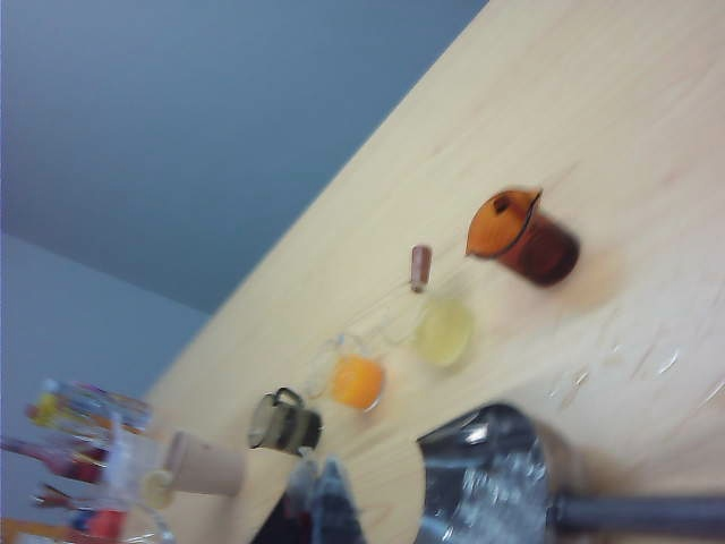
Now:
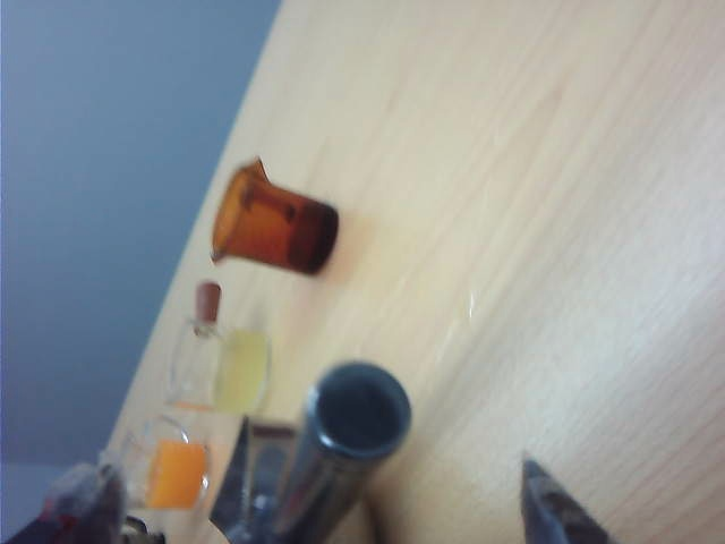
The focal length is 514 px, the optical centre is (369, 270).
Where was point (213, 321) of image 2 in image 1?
[425, 283]
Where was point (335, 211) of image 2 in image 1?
[578, 240]
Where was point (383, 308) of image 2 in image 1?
[627, 356]
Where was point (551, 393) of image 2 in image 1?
out of view
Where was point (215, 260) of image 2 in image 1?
[473, 255]
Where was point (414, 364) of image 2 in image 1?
[656, 416]
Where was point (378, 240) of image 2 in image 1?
[631, 295]
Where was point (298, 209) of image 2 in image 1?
[555, 236]
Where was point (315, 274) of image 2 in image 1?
[545, 287]
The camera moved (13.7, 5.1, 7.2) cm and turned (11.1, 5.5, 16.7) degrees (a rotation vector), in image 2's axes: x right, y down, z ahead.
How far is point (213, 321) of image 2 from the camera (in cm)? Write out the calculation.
Same point in image 1: (425, 283)
Lens distortion: small
With the camera's turn undone = (425, 283) rotated by (-11.1, -5.5, -16.7) degrees = (393, 373)
Disparity in x = 393 - 213 = 180 px
Pixels from centre = 393 - 369 = 24 px
Depth = (focal length · move right - pixels from centre · move ahead) / disparity = (514 · 13.7 - 24 · 7.2) / 180 = (7041.8 - 172.8) / 180 = 6869 / 180 = 38.2 cm
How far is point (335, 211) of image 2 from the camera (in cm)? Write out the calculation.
Same point in image 1: (578, 240)
Lens distortion: small
With the camera's turn undone = (578, 240) rotated by (-11.1, -5.5, -16.7) degrees = (520, 288)
Disparity in x = 520 - 335 = 185 px
Pixels from centre = 520 - 369 = 151 px
Depth = (focal length · move right - pixels from centre · move ahead) / disparity = (514 · 13.7 - 151 · 7.2) / 185 = (7041.8 - 1087.2) / 185 = 5954.6 / 185 = 32.2 cm
